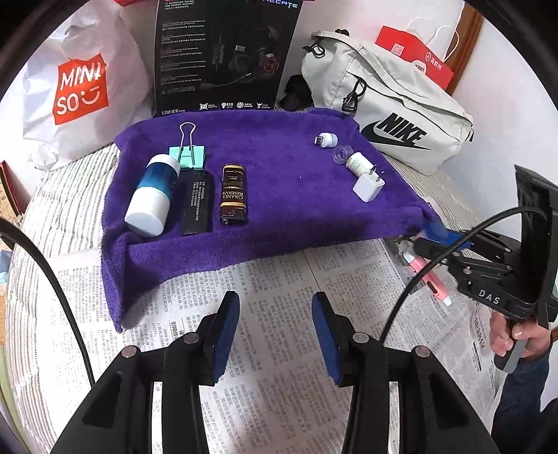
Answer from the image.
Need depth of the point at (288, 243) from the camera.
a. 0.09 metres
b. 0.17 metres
b. 0.17 metres
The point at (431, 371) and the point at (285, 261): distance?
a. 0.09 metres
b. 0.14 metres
b. 0.14 metres
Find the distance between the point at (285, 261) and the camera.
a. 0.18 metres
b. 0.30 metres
a. 0.18 metres
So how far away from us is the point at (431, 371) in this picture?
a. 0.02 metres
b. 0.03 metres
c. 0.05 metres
c. 0.05 metres
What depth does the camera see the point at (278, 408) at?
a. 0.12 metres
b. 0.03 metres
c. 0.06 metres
a. 0.12 metres
